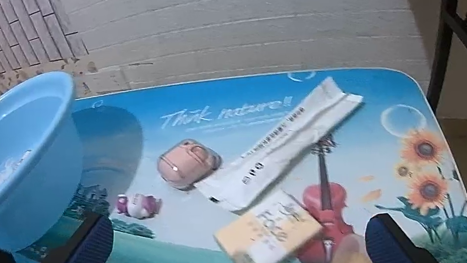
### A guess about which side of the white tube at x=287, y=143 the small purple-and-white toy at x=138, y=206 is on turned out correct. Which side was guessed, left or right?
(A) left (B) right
A

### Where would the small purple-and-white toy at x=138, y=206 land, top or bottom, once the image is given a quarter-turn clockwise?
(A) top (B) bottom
A

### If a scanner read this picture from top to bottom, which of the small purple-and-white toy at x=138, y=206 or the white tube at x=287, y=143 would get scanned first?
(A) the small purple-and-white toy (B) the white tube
B

